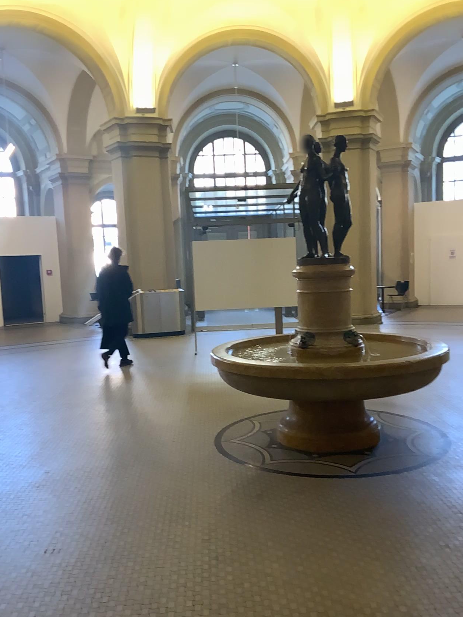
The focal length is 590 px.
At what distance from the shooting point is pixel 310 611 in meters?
2.54

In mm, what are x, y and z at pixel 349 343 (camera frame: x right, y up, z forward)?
(964, -289, 4763)

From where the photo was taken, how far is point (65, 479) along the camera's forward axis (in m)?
4.20

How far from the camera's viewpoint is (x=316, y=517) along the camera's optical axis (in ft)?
11.3

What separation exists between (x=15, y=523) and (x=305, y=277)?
9.18ft

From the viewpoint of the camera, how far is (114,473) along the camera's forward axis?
14.0 ft

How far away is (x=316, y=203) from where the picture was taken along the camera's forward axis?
4900mm

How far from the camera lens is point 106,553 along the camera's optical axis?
3118mm

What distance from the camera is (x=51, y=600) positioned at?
8.89 ft

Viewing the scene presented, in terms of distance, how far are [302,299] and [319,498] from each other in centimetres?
177

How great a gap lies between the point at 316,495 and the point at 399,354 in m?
1.25

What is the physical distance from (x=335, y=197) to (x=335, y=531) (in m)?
2.63

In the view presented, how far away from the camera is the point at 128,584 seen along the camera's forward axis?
282 cm

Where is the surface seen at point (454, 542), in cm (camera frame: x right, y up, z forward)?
(118, -124, 307)

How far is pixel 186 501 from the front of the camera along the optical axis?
376cm

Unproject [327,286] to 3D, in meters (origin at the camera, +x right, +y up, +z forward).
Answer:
(0.78, 0.18, 4.74)
